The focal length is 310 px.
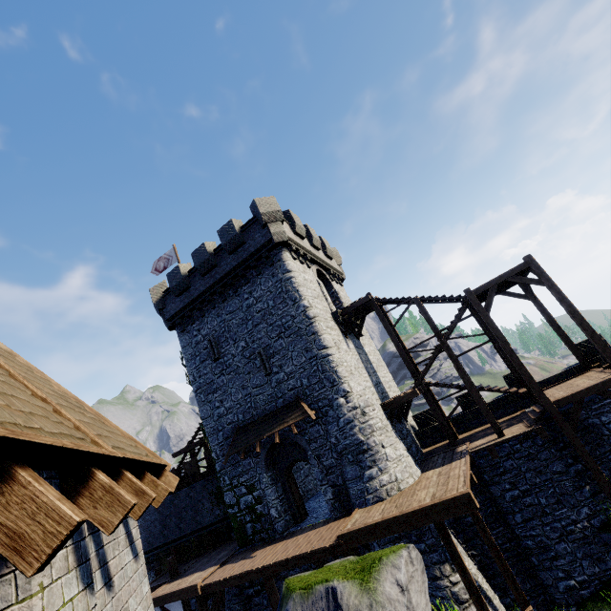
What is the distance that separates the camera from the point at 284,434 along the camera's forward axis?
16.1 metres

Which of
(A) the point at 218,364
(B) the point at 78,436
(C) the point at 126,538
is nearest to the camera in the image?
(B) the point at 78,436

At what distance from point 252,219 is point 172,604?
67.3ft

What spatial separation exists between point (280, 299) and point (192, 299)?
21.6 ft

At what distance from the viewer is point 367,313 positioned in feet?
69.2

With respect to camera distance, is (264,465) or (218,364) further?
(218,364)

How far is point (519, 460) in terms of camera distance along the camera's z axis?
13484 mm

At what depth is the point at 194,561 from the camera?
18.1 m

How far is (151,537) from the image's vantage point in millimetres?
21328

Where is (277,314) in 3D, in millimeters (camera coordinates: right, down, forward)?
(-1622, 522, 17594)

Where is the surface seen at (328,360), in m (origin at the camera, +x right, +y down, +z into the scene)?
(1.20, 2.82, 15.71)

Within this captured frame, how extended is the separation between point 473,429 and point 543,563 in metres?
6.90

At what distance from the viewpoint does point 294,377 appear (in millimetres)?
16469

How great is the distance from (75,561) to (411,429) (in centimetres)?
2044

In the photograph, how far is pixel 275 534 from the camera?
15.6 meters

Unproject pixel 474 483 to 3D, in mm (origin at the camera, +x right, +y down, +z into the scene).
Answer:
(6352, 6711, 11516)

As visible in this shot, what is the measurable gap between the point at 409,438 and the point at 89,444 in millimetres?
17411

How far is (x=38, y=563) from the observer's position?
1.62 m

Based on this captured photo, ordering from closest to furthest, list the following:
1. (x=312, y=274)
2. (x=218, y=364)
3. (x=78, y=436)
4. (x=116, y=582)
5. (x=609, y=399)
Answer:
(x=78, y=436) → (x=116, y=582) → (x=609, y=399) → (x=218, y=364) → (x=312, y=274)

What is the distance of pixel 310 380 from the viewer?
52.5ft

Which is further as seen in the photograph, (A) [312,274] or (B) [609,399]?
(A) [312,274]

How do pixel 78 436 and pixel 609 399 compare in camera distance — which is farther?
pixel 609 399

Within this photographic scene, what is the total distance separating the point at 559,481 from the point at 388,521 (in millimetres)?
7987
